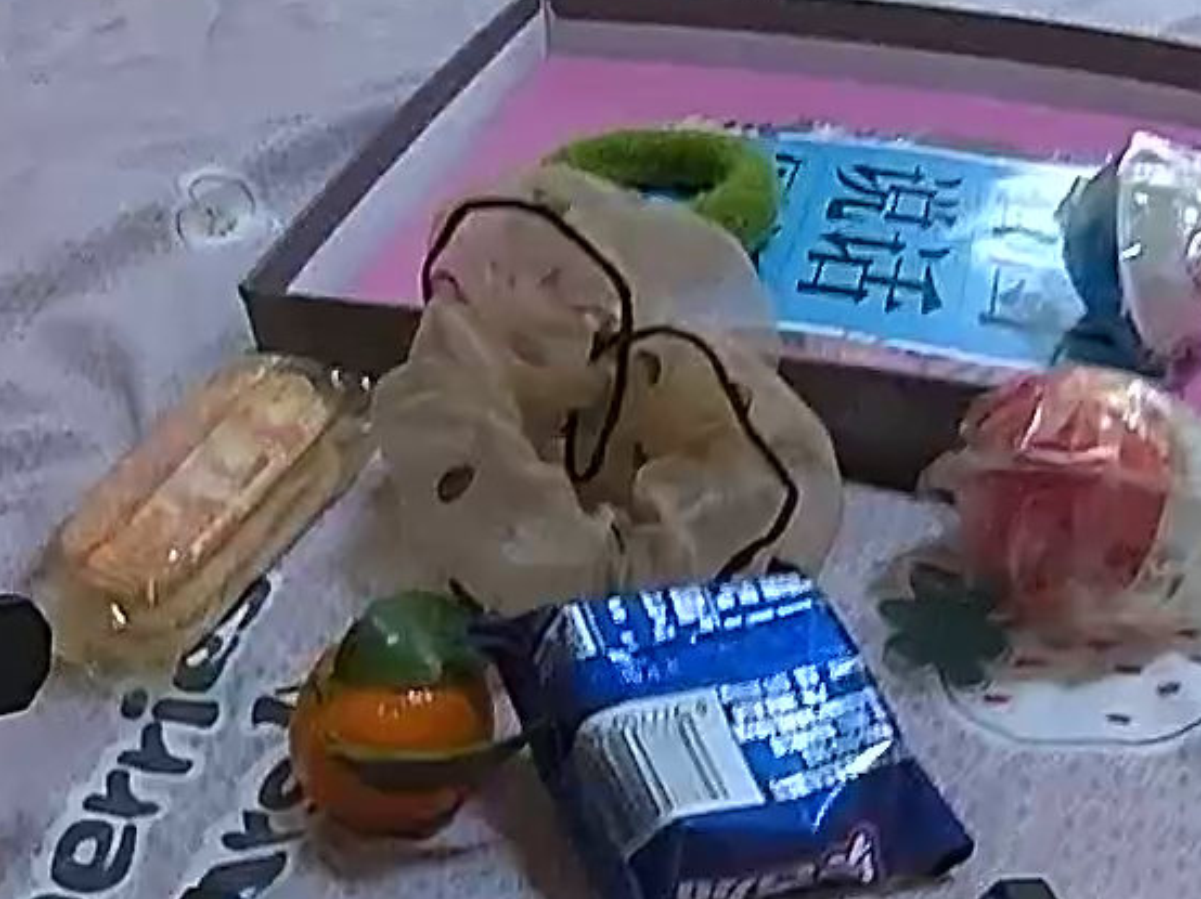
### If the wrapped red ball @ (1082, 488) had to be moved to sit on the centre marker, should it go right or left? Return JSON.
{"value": "left"}

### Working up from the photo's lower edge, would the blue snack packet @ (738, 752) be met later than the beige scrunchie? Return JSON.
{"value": "no"}

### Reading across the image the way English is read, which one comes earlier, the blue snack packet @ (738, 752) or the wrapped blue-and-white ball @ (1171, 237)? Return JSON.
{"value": "the blue snack packet"}

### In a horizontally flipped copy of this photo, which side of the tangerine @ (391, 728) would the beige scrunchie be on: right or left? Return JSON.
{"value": "left"}

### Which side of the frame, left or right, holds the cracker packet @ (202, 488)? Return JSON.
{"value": "left"}

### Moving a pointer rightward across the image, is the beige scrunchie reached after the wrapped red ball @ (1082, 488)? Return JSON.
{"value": "no"}

